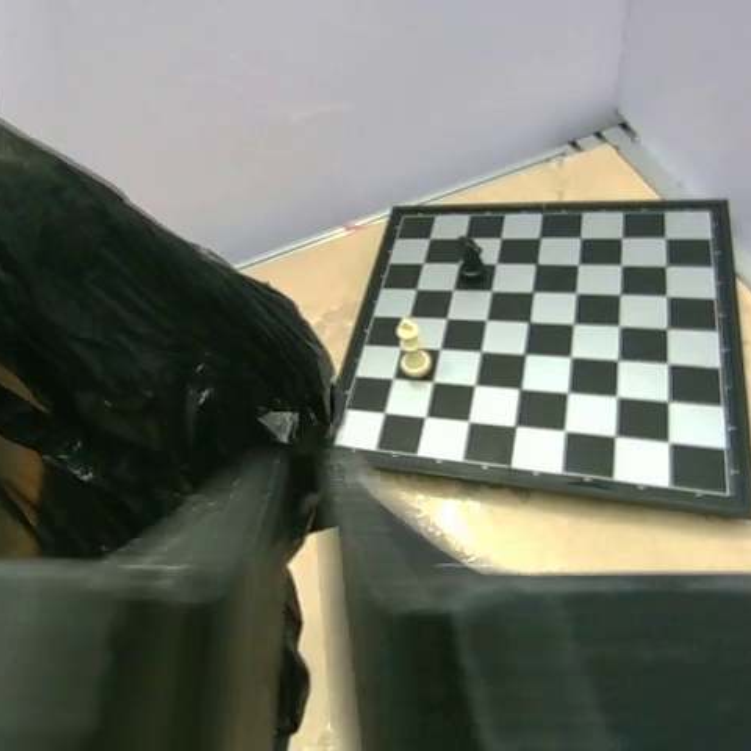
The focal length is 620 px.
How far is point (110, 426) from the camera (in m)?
0.12
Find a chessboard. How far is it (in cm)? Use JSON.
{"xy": [585, 376], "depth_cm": 49.2}
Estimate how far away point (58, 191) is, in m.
0.10
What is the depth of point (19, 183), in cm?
9.8
